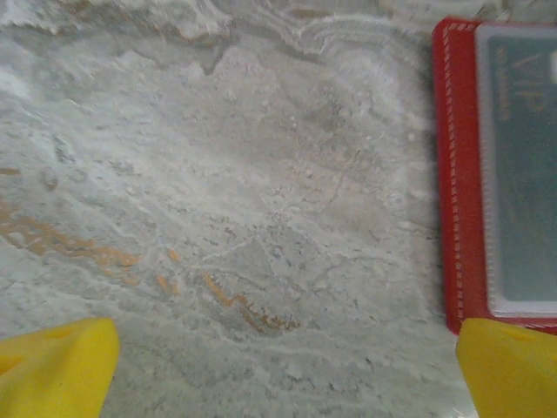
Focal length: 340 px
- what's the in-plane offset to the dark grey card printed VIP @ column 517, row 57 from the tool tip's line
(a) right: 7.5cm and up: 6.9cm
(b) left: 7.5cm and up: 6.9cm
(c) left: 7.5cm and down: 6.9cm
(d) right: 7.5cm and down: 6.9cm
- a
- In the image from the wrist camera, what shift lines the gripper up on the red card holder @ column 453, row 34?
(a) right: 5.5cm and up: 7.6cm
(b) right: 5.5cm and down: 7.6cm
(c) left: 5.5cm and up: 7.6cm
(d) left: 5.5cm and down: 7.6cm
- a
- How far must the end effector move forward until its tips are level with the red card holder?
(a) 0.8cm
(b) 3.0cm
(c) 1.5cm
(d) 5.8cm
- d
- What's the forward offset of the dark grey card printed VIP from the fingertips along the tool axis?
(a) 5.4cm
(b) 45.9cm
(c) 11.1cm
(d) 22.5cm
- a
